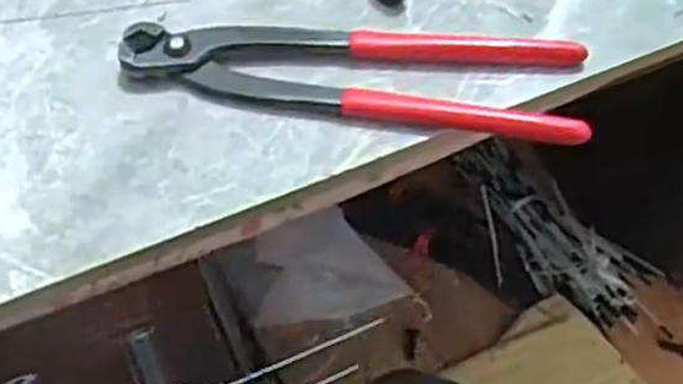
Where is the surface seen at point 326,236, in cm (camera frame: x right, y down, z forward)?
(-1.9, 5.9, 110.5)

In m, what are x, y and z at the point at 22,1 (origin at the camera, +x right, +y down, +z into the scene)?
(-0.155, -0.092, 0.402)

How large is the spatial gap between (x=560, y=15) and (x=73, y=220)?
0.765 ft

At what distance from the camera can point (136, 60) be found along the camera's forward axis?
36.1 cm

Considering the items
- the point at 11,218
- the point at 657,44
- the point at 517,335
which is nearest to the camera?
the point at 11,218

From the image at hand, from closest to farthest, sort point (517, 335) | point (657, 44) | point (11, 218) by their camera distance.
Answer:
point (11, 218) < point (657, 44) < point (517, 335)

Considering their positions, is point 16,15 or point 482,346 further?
point 482,346

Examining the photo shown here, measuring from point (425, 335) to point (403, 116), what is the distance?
80.8 centimetres

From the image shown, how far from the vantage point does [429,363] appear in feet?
3.66

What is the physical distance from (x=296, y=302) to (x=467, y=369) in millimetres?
243

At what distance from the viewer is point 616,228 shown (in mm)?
1112

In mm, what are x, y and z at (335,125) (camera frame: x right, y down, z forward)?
(-3, -28, 357)

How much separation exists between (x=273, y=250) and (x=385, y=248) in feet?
0.63

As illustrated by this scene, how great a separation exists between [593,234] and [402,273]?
0.27 m

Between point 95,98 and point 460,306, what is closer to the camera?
point 95,98

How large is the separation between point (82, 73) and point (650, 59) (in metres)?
0.26

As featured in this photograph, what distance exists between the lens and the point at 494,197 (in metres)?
1.20

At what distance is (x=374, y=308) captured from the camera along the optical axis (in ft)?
3.69

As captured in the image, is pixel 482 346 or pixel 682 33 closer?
pixel 682 33

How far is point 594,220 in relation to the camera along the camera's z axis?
114.3 cm

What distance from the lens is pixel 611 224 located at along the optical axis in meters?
1.12

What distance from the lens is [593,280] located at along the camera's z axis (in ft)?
3.54

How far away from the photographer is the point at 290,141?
13.85 inches
